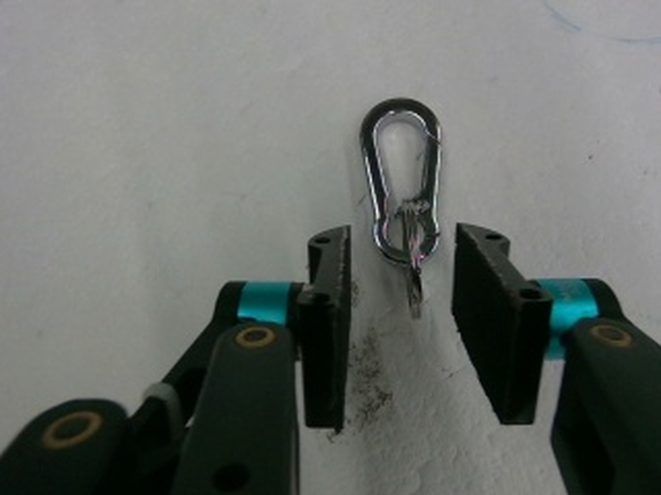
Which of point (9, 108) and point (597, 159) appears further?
point (9, 108)

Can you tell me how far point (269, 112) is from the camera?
13.8cm

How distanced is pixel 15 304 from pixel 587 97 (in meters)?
0.18

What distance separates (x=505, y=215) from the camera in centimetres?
12.4

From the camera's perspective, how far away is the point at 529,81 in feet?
0.42

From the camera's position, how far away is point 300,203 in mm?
132

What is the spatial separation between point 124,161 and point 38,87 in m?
0.04

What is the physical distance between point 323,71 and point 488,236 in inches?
3.07

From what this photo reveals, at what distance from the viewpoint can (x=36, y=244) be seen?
141 mm

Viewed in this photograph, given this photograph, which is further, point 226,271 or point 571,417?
point 226,271

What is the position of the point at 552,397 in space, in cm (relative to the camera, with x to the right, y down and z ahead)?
(5.1, 3.5, 10.0)

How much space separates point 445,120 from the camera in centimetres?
13.0

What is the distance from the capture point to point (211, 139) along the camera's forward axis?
0.456 feet

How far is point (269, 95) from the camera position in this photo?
0.455 feet

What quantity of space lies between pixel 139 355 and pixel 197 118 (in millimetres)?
73

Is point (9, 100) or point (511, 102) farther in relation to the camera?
point (9, 100)

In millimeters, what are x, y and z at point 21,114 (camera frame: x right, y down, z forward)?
(-99, -43, 149)

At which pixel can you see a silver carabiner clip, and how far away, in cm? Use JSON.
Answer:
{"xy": [399, 174], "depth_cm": 13.0}
